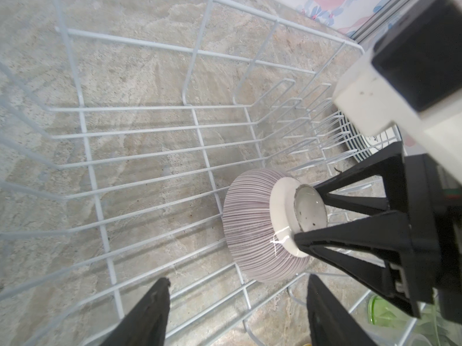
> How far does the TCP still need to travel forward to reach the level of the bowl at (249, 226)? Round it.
7 centimeters
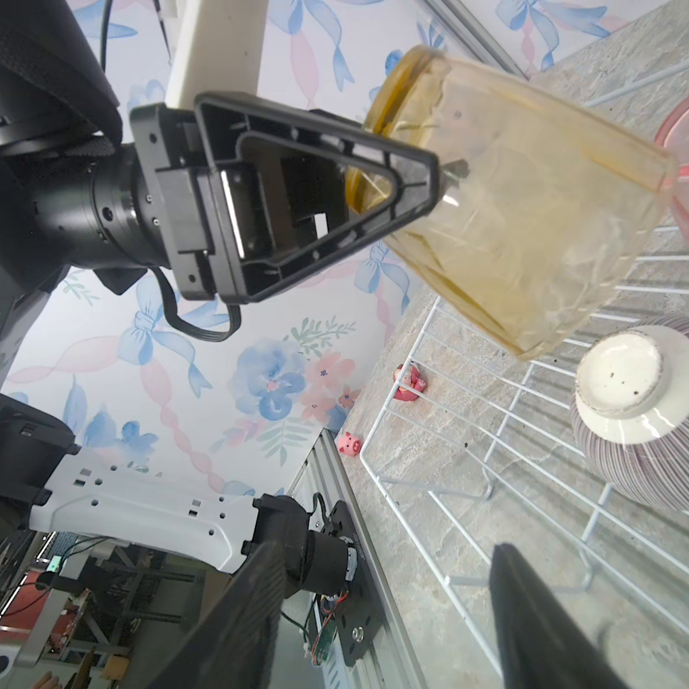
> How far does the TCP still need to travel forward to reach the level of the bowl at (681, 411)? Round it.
10 centimeters
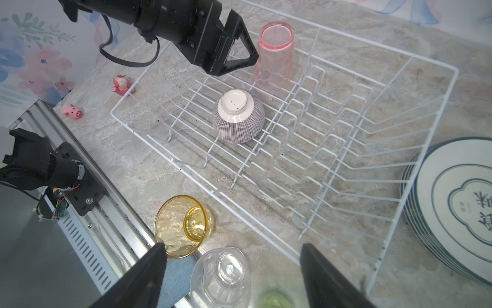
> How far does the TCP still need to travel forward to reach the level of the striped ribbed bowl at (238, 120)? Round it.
25 centimeters
